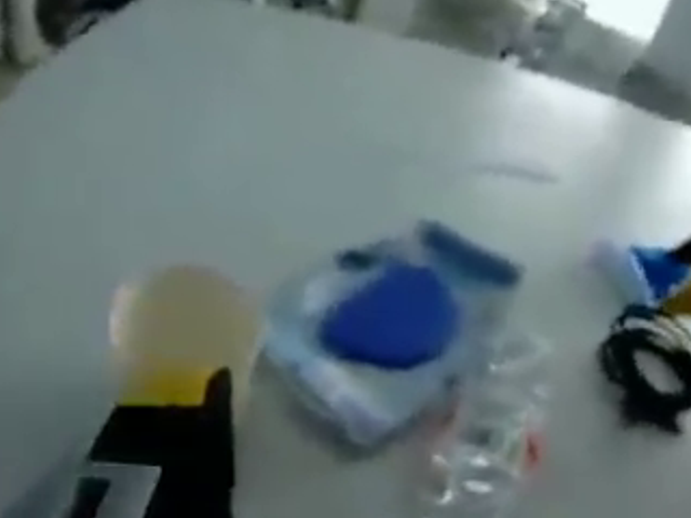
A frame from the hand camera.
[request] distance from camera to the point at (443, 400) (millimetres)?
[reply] 285 millimetres.
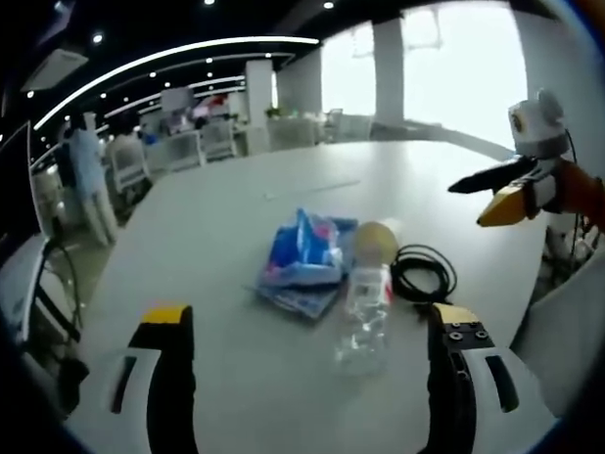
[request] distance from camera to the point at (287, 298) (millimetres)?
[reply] 243 millimetres.
